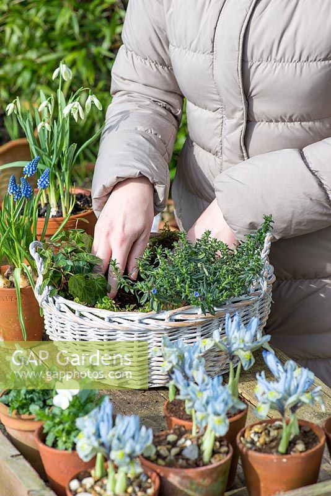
the white wicker basket longest dimension: 0.3 m.
the white wicker basket camera depth: 1.3 m.
